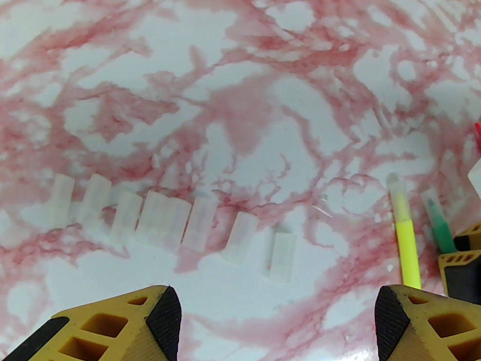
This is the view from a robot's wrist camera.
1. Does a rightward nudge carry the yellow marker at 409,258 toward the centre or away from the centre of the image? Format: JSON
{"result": "away from the centre"}
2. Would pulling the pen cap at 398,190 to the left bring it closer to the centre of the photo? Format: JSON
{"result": "yes"}
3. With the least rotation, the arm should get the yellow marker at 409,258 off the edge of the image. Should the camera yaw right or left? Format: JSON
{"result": "left"}
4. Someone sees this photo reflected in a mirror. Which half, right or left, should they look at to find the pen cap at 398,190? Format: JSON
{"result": "left"}
